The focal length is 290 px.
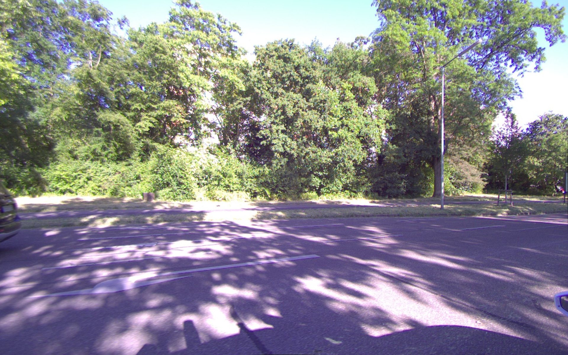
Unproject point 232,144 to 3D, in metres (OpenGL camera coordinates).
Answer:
(-4.93, 3.11, -27.02)

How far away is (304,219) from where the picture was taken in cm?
1231

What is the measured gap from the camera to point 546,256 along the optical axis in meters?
5.97

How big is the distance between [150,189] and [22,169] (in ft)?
26.6

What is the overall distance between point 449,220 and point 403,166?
17674mm

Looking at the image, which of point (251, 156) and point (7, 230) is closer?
point (7, 230)

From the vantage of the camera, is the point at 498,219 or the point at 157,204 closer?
the point at 498,219

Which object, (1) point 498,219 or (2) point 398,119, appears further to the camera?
(2) point 398,119

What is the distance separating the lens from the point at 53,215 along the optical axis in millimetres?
10977

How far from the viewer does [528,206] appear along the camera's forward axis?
19.9 metres

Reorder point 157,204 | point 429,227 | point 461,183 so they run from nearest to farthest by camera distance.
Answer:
1. point 429,227
2. point 157,204
3. point 461,183

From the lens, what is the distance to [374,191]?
25.5m

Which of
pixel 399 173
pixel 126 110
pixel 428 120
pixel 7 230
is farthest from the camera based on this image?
pixel 428 120

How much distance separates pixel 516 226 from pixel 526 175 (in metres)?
58.0

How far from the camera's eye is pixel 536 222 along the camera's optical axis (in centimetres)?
1167

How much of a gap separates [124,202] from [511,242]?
53.8ft

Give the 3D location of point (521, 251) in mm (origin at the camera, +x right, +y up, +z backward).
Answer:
(5140, -1515, -6369)

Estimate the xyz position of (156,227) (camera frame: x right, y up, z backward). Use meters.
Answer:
(-4.20, -1.49, -9.44)

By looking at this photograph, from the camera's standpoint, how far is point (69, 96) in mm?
20637

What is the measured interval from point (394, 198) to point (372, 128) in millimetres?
5813

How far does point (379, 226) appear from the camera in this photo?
34.0 ft

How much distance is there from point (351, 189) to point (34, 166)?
23017 mm

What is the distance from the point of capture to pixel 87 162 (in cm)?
2017
